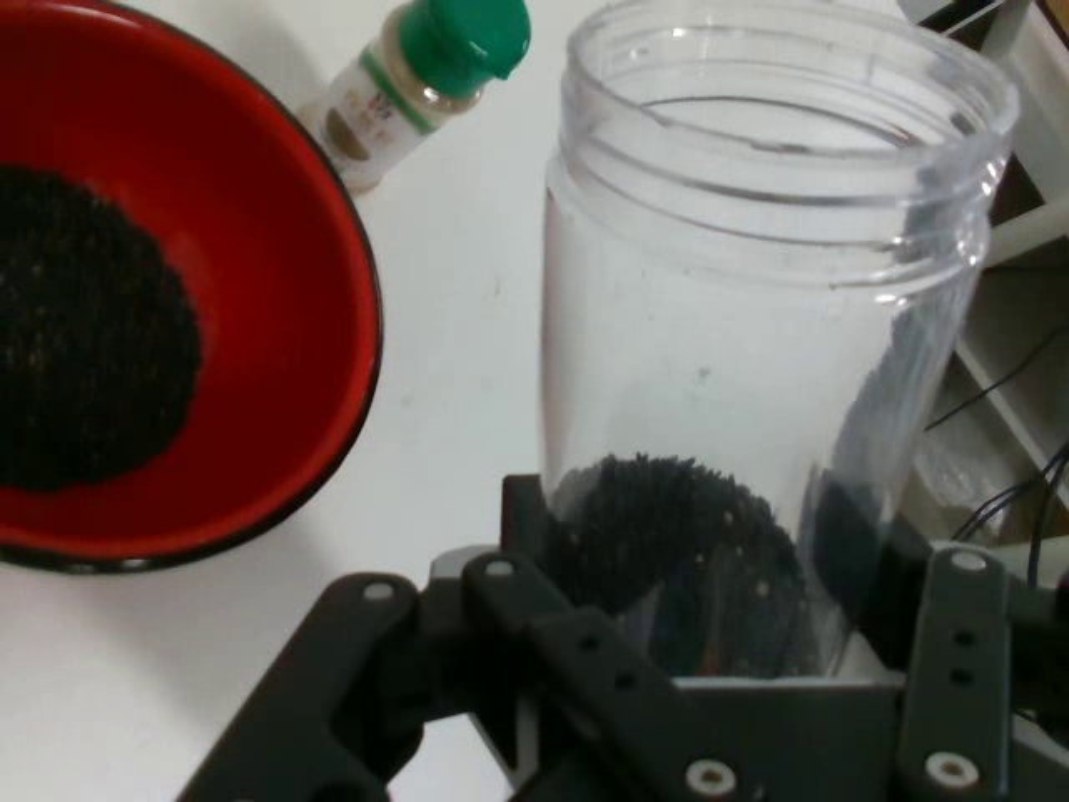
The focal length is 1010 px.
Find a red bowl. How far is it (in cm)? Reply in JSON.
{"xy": [251, 234], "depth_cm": 33.0}
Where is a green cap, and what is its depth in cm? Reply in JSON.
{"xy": [425, 74], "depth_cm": 32.2}
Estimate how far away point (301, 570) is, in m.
0.34
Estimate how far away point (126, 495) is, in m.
0.30
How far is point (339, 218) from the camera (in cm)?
31.5
